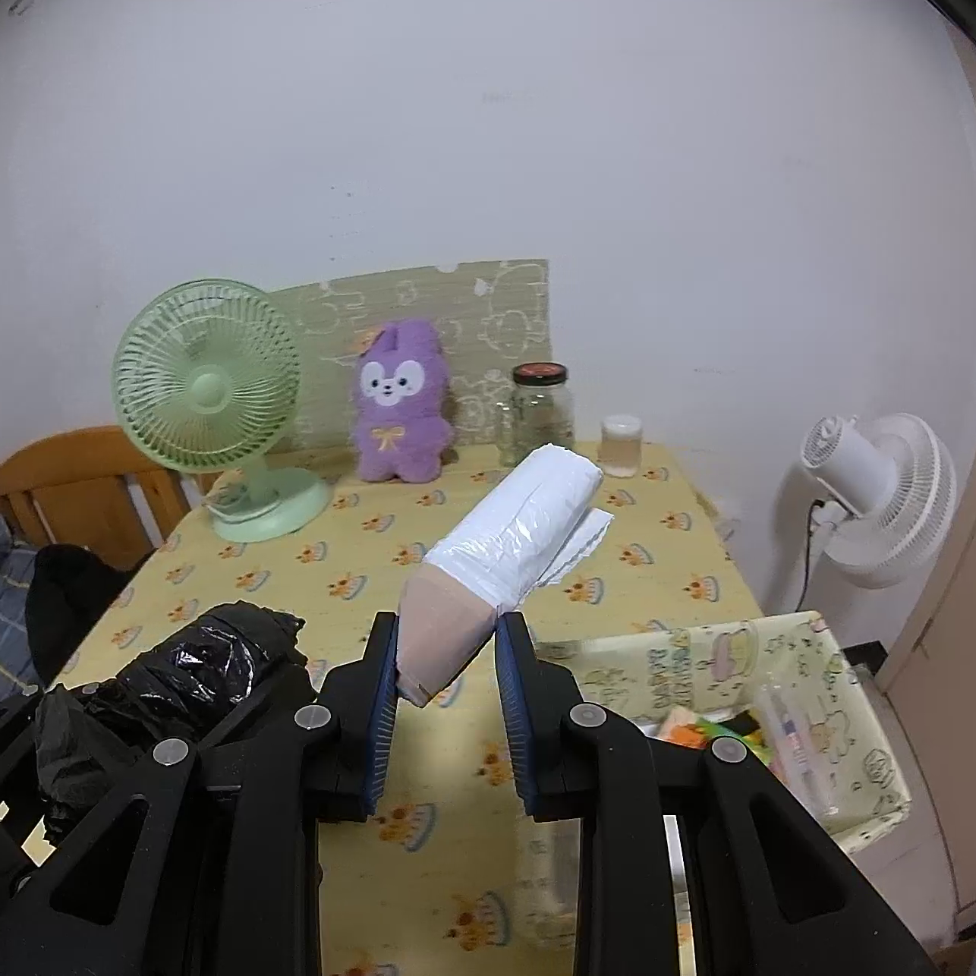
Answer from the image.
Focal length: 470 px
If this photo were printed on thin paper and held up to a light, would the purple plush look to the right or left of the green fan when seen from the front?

Right

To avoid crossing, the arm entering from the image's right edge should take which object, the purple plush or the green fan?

The purple plush

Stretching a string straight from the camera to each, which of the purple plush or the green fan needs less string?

The green fan

